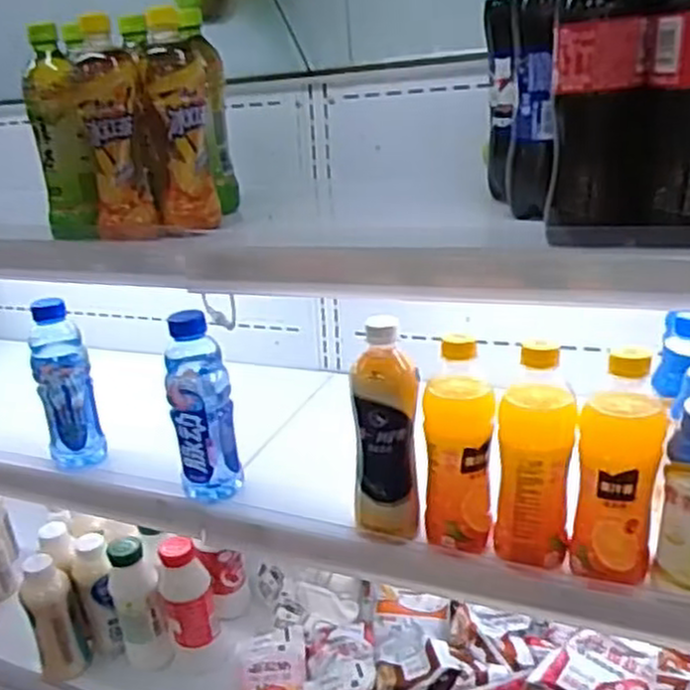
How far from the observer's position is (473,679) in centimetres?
81.3

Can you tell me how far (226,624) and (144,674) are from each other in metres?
0.13

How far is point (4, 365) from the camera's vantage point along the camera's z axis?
4.117 feet

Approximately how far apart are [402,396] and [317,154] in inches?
17.70

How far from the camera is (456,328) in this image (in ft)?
3.28

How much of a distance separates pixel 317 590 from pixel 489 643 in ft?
0.81

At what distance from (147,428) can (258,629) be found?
31.2cm

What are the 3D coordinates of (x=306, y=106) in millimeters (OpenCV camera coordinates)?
(-55, -303, 1003)

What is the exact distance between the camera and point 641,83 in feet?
1.88

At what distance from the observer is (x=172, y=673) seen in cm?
95.1

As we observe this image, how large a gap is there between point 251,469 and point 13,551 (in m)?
0.43

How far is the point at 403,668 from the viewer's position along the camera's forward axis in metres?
0.85

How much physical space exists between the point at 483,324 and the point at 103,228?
0.50 metres

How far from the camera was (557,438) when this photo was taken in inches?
25.09

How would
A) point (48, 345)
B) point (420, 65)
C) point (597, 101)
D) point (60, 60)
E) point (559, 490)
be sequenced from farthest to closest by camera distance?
point (420, 65), point (48, 345), point (60, 60), point (559, 490), point (597, 101)

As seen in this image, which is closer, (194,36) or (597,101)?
(597,101)

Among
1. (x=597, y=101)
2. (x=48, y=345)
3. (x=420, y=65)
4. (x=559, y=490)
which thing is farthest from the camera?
(x=420, y=65)

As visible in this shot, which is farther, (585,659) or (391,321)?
(585,659)

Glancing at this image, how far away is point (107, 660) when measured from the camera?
94.7cm

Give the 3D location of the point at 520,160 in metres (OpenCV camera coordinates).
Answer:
(0.158, -0.168, 0.743)

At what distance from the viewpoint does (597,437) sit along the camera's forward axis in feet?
2.06

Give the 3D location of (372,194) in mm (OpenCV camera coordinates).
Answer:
(30, -188, 992)

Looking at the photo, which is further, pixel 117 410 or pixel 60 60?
pixel 117 410
